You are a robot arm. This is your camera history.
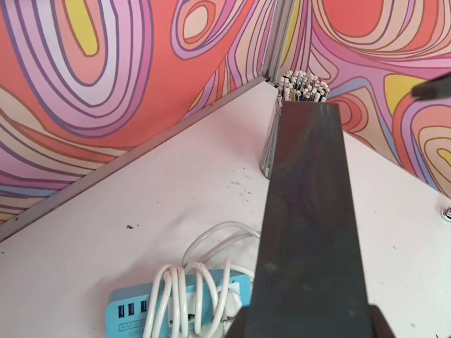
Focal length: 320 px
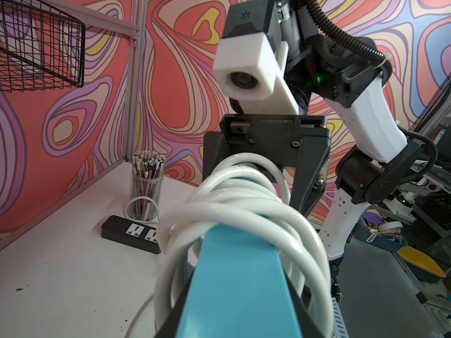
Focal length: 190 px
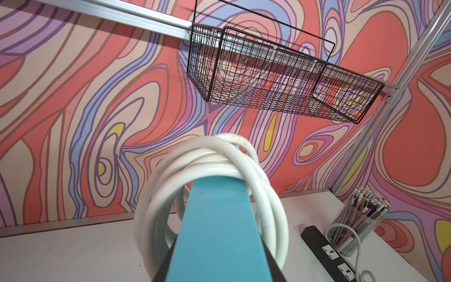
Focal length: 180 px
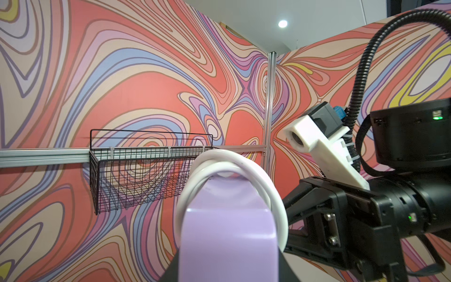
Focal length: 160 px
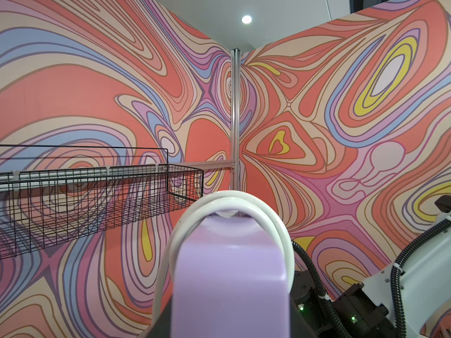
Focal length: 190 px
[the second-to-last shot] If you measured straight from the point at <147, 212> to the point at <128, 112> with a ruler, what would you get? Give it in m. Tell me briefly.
Best guess: 0.305 m.
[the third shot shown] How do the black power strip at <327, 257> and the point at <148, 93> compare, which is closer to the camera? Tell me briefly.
The point at <148, 93>, I think.
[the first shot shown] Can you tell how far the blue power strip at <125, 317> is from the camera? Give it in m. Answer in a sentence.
It's roughly 0.403 m from the lens.
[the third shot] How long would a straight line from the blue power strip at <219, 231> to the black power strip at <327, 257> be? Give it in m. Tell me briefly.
About 0.589 m.
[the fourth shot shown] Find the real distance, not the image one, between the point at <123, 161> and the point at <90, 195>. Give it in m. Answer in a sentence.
It comes to 0.106 m.
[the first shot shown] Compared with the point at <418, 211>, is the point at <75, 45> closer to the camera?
Yep
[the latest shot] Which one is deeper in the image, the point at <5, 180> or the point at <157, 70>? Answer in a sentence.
The more distant is the point at <157, 70>.
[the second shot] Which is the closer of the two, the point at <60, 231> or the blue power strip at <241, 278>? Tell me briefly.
The blue power strip at <241, 278>, it seems.
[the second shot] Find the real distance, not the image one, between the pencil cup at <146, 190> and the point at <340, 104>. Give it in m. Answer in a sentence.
It's about 0.498 m.
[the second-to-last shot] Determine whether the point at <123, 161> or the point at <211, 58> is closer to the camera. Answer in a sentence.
The closer one is the point at <123, 161>.
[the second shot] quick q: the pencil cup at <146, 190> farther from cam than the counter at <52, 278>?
Yep
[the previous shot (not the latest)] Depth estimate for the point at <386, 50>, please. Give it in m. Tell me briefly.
0.573 m.
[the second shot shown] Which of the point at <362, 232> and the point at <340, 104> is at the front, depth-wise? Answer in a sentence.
That's the point at <340, 104>.
